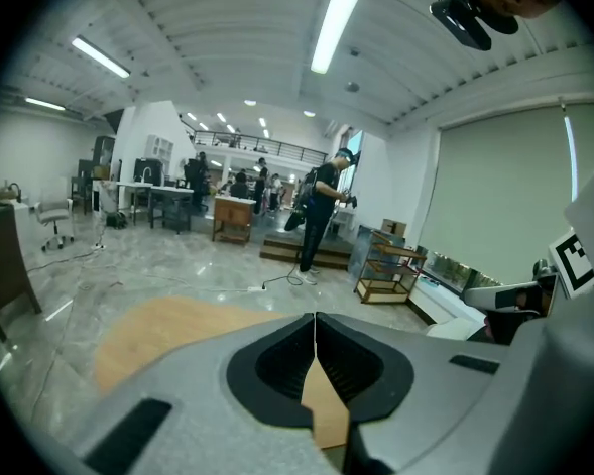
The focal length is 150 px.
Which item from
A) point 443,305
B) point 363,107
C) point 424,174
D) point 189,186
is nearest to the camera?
point 443,305

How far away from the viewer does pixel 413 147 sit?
1.75 m

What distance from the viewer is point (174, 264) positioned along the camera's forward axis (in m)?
1.50

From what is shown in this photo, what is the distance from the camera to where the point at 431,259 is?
1854mm

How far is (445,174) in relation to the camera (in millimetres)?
1410

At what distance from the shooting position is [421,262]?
5.810ft

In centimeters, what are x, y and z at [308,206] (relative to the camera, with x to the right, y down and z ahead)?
(12.3, -35.3, 169.4)

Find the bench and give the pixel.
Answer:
[174,327]

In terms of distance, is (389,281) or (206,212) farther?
(206,212)

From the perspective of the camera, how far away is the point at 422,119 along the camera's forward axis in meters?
1.50

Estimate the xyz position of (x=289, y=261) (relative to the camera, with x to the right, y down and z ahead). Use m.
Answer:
(-0.107, 0.363, 2.267)

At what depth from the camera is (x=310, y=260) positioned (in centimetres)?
187.5

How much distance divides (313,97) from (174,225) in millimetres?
3456

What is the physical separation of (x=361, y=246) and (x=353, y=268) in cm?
35.6

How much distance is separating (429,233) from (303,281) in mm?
1808

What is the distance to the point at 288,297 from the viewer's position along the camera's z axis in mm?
1458

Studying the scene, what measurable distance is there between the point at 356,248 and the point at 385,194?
1.20 meters

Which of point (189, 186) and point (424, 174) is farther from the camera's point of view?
point (189, 186)
